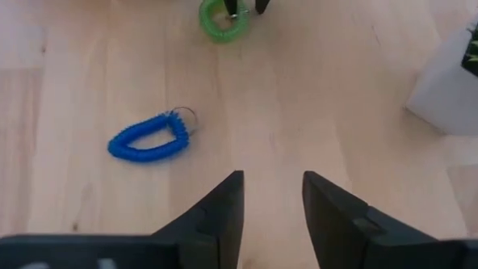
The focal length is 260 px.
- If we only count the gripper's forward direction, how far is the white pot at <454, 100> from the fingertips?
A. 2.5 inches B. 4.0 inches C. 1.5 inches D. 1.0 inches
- B. 4.0 inches
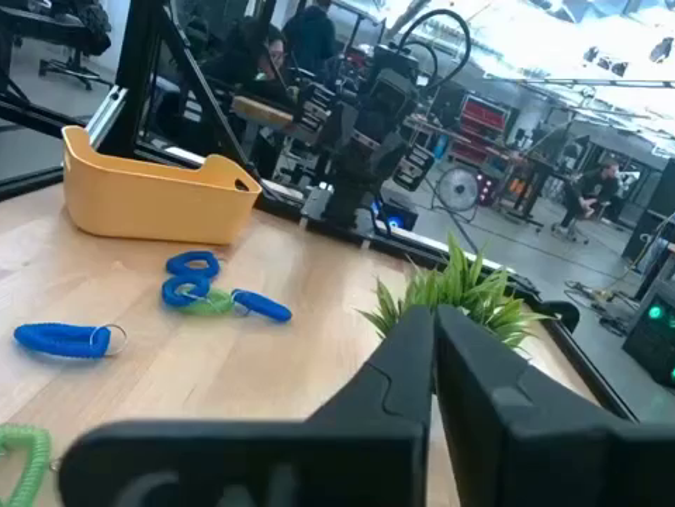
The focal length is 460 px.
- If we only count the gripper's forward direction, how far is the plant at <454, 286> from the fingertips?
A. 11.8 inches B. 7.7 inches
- B. 7.7 inches
